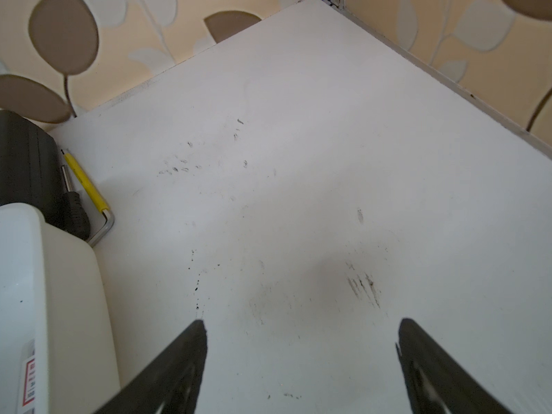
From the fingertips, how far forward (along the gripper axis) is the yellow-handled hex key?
The yellow-handled hex key: 18.2 centimeters.
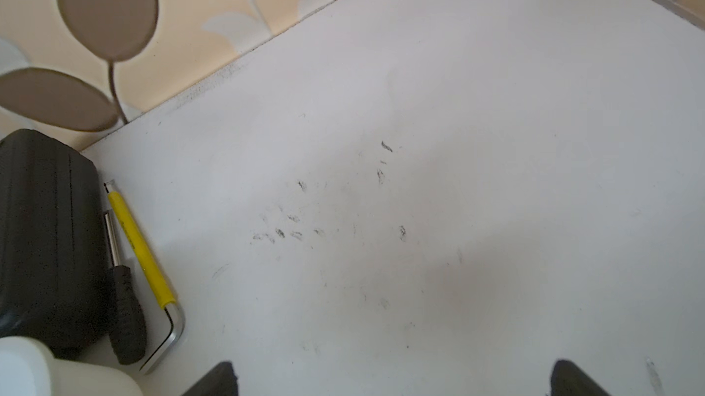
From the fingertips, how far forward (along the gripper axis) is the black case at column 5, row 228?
The black case at column 5, row 228: 12.2 centimeters.
